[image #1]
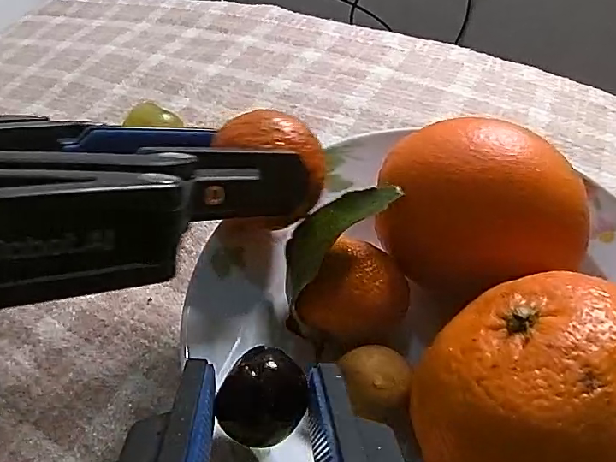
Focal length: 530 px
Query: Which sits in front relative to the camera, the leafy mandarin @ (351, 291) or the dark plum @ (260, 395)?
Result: the dark plum
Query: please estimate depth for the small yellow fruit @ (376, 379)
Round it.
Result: 14 cm
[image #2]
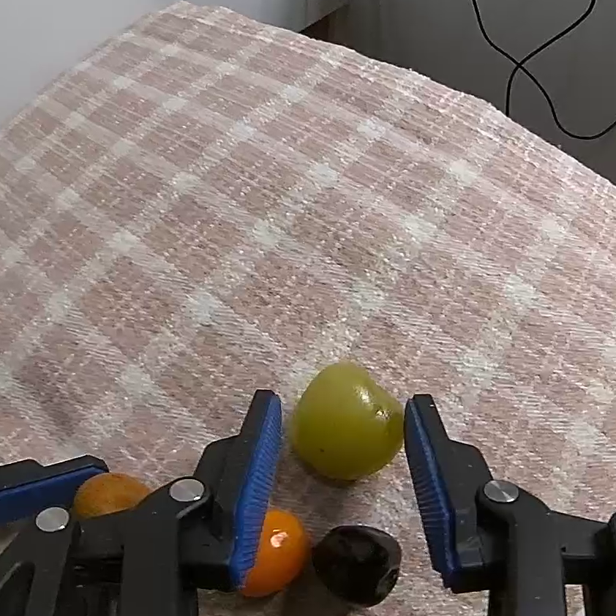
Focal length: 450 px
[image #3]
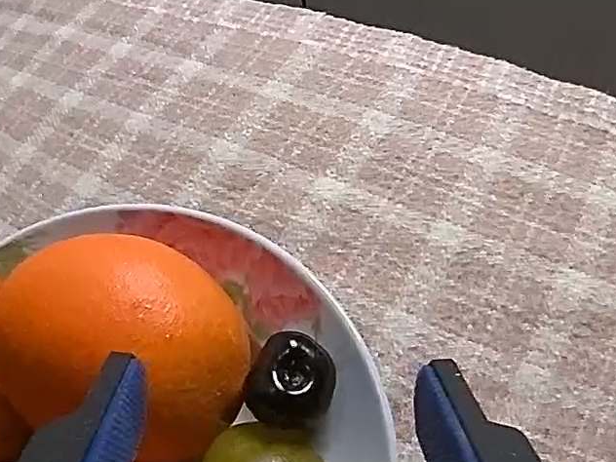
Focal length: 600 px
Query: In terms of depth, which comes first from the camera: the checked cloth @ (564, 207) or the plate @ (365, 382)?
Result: the plate
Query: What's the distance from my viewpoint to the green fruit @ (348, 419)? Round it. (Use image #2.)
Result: 12 cm
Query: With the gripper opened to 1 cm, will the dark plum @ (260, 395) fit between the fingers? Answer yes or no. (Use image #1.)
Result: no
